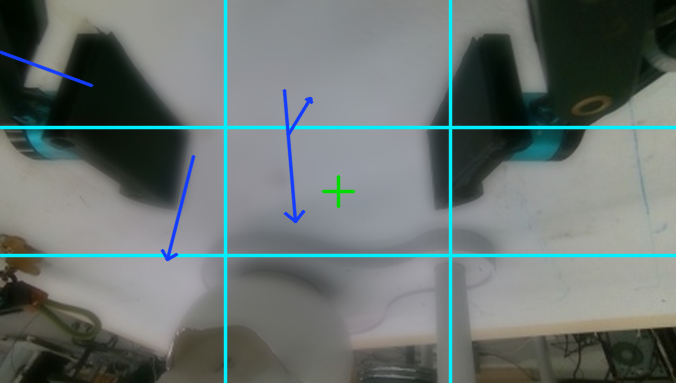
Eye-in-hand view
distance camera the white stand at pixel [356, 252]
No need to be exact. 25 centimeters
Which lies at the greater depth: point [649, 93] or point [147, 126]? point [649, 93]
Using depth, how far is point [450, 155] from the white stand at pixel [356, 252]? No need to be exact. 18 centimeters
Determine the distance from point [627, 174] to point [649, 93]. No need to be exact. 5 centimeters
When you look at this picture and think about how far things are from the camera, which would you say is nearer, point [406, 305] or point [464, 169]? point [464, 169]
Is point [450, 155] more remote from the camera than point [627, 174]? no
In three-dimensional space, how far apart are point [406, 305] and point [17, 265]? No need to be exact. 39 centimeters
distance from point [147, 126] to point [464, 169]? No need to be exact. 8 centimeters
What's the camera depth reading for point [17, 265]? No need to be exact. 35 centimeters
